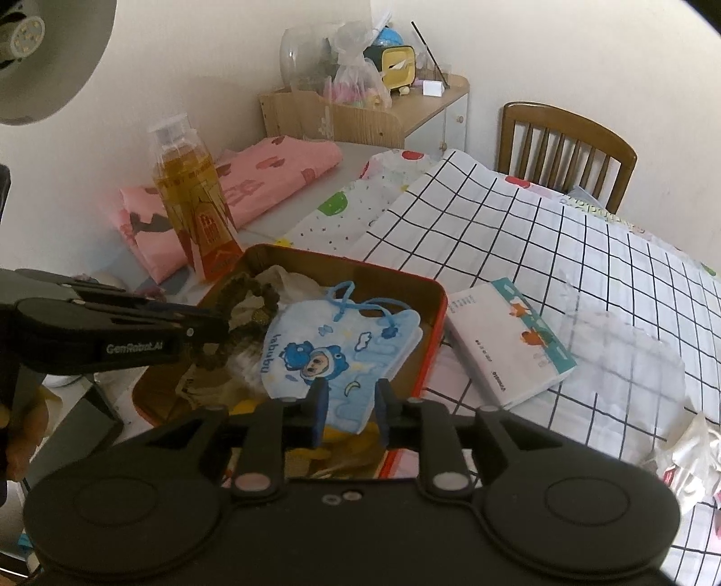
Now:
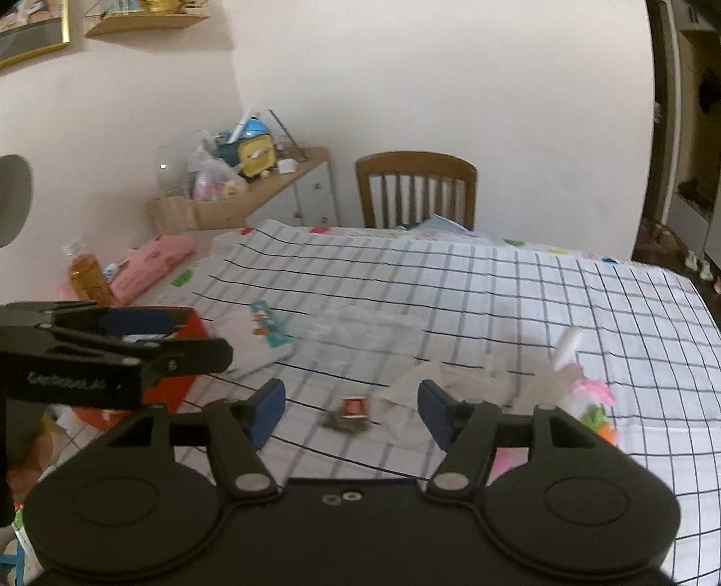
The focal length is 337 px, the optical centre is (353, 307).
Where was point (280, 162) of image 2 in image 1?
[423, 82]
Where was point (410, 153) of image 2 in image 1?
[569, 113]
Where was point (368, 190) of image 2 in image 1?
[511, 138]
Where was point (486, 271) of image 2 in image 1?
[701, 300]
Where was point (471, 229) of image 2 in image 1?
[614, 213]
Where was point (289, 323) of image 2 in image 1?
[544, 323]
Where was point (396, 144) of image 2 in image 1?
[550, 97]
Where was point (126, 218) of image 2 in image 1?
[227, 111]
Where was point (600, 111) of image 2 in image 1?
out of view
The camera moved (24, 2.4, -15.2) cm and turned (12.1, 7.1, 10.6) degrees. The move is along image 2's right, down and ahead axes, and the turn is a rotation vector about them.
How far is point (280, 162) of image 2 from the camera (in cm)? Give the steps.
Match in image 1: (423, 82)
Lens distortion: too large to triangulate
Depth ≈ 103.0 cm
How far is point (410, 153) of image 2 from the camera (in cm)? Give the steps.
Match in image 1: (569, 113)
Lens distortion: too large to triangulate
Depth ≈ 104.9 cm
